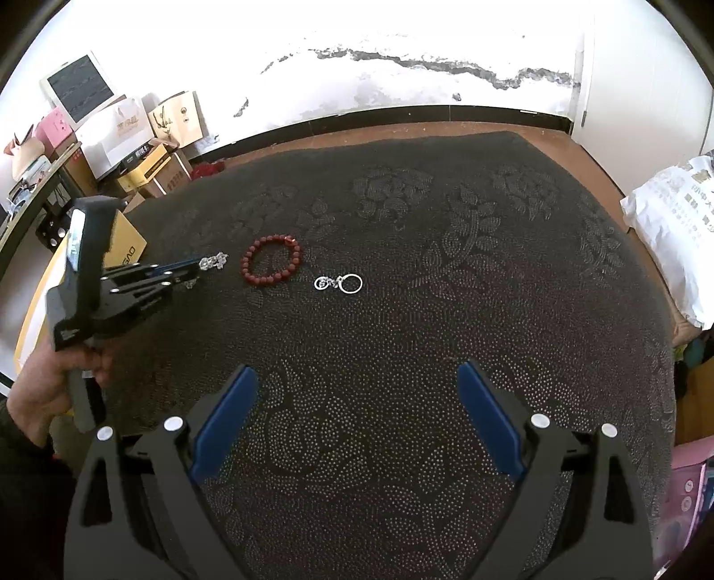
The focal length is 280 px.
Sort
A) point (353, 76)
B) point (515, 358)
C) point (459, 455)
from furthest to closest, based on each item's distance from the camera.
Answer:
1. point (353, 76)
2. point (515, 358)
3. point (459, 455)

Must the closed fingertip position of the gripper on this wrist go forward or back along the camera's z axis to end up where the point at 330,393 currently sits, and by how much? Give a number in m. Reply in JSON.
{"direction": "forward", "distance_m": 0.052}

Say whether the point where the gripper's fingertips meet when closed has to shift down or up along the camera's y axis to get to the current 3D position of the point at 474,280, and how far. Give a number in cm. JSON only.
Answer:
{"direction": "up", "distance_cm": 4.6}

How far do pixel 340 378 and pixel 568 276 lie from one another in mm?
214

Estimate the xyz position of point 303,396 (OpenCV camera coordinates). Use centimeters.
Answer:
(-4.0, 7.5, 18.3)

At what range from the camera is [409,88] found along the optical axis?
112.8 cm

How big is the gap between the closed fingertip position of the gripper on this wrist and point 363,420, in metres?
0.061

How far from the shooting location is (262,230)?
0.292 metres

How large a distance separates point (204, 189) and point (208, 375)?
0.342 meters

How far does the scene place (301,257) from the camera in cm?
25.6

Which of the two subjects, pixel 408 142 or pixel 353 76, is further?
pixel 353 76

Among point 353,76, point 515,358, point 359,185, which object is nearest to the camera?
point 515,358

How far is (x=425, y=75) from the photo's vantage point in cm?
105.2

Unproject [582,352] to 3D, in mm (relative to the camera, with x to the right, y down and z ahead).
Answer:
(173, 46, 155)

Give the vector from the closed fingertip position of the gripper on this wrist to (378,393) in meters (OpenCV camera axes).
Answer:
(0.012, 0.031, 0.047)

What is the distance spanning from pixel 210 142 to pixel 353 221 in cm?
172.4

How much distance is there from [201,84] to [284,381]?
1.746 m

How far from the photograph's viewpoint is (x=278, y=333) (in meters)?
0.215

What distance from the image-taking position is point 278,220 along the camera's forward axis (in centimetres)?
29.6

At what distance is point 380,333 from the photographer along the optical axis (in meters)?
0.200

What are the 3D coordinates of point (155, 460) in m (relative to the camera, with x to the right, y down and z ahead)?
(-0.055, 0.045, 0.047)

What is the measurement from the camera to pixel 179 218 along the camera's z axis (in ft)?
1.190

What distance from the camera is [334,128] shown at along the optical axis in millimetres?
1352

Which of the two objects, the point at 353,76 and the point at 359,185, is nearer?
the point at 359,185

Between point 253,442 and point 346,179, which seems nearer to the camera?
point 253,442

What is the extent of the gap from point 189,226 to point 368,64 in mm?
1298

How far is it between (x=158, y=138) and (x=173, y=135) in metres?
0.156
